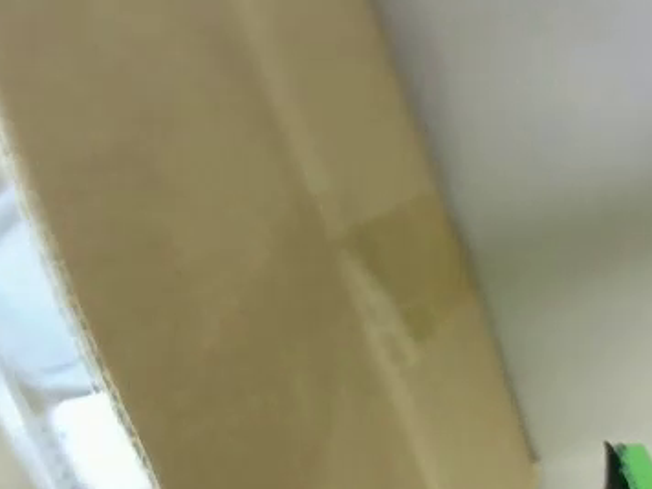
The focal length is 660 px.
**Question:** depth from camera for pixel (586, 440)
[mm]
**Answer:** Approximately 296 mm.

**Question:** What's the depth of pixel (37, 297) in this frame, in mm?
**Answer:** Approximately 389 mm.

**Question:** Let me know the depth of pixel (431, 286). [mm]
**Answer:** Approximately 257 mm.

**Question:** Tell me the distance from the camera to pixel (32, 317). [mm]
**Answer:** Approximately 398 mm.

